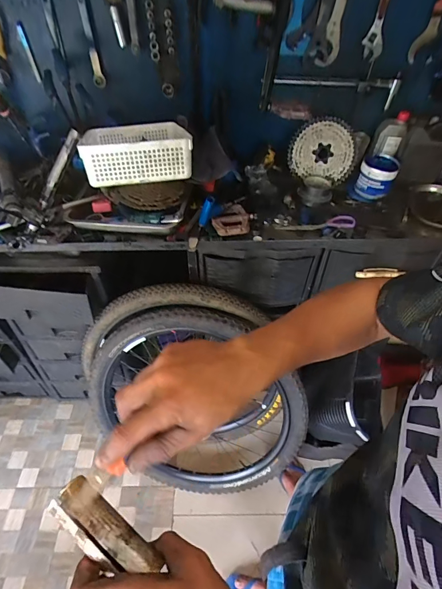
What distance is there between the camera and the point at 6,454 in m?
1.344

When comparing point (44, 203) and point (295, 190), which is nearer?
point (44, 203)

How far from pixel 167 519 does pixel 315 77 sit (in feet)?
4.935

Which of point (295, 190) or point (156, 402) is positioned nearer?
point (156, 402)

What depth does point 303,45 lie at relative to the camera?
38.63 inches

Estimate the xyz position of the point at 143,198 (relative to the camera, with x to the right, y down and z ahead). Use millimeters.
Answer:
(-190, -236, 852)

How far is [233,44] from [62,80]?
1.454 feet

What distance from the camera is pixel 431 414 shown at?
9.60 inches

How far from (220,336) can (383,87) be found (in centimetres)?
88.1

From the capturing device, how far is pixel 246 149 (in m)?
1.279

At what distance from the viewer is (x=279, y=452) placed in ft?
3.664

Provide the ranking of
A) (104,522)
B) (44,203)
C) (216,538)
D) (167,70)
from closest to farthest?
(104,522) → (44,203) → (167,70) → (216,538)

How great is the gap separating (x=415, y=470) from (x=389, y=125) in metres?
1.070

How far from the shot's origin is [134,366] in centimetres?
113.5

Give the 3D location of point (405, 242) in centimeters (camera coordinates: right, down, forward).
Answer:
(48.1, -13.4, 90.6)

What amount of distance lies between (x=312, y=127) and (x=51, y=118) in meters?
0.778

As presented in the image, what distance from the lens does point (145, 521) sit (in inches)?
46.99

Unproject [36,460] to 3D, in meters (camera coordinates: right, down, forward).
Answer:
(-0.723, 0.653, 1.330)

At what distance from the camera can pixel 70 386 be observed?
1.428 meters

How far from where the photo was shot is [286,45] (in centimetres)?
93.8

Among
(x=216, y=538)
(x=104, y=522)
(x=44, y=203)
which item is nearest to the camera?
(x=104, y=522)

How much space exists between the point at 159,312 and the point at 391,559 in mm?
826

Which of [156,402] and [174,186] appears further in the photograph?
[174,186]
